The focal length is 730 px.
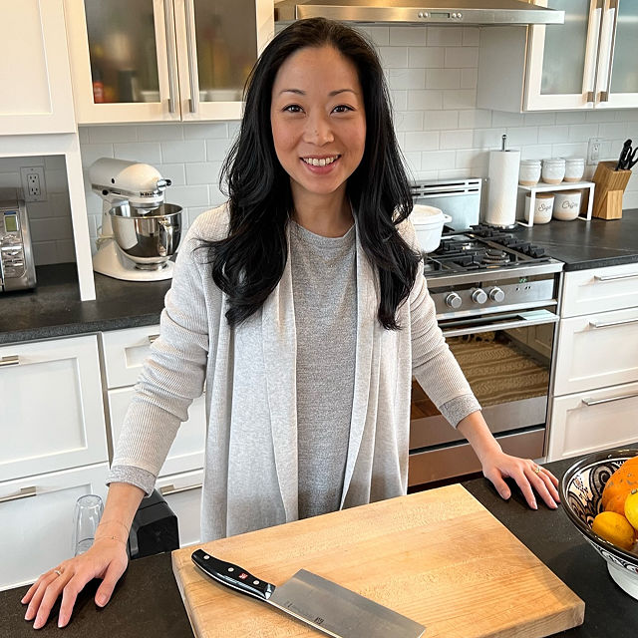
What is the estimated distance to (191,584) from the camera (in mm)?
975

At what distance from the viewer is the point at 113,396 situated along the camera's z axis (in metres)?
2.27

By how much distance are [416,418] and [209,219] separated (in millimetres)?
1707

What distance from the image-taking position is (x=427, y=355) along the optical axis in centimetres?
143

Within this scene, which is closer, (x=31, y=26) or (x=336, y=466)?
(x=336, y=466)

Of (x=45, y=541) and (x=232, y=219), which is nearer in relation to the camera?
(x=232, y=219)

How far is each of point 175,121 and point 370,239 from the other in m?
1.37

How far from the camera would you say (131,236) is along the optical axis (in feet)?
8.09

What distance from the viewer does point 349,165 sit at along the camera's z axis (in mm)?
1209

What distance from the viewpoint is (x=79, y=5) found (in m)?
2.15

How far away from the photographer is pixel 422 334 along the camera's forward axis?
142cm

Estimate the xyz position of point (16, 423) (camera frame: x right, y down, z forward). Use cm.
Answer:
(-91, 31, 220)

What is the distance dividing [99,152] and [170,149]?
0.27 m

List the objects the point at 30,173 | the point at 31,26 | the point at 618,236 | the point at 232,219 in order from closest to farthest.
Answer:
the point at 232,219 < the point at 31,26 < the point at 30,173 < the point at 618,236

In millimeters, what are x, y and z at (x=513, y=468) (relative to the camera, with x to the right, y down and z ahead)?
(338, 258, 1265)

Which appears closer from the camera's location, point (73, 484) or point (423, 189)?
point (73, 484)

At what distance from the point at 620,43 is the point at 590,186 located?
0.66 m

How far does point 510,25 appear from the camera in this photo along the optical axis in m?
2.85

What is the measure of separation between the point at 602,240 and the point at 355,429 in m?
2.18

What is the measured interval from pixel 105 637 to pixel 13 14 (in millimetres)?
1765

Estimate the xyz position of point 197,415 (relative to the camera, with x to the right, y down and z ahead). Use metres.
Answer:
(-0.40, 0.32, 2.43)

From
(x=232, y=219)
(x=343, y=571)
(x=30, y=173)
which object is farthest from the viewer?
(x=30, y=173)

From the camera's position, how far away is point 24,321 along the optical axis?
2.19 m
